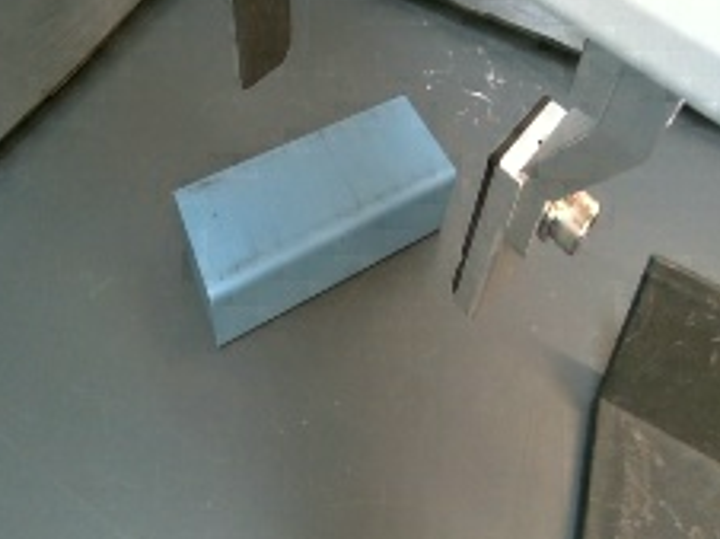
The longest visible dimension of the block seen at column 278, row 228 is 0.099 m.
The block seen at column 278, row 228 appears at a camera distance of 0.175 m.
